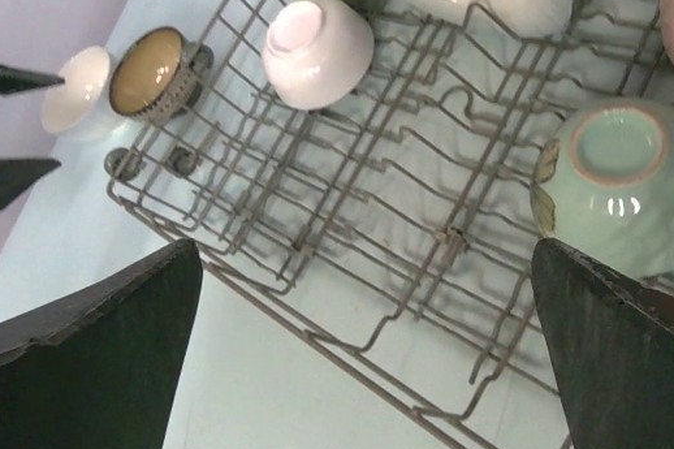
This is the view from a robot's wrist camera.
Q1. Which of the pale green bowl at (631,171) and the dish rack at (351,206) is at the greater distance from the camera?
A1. The dish rack is further.

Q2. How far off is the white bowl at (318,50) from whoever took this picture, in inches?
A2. 19.2 inches, roughly.

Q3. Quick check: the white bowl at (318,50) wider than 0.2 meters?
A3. Nope

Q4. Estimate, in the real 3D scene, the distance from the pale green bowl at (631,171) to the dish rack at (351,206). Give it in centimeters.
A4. Roughly 23.3 centimeters.

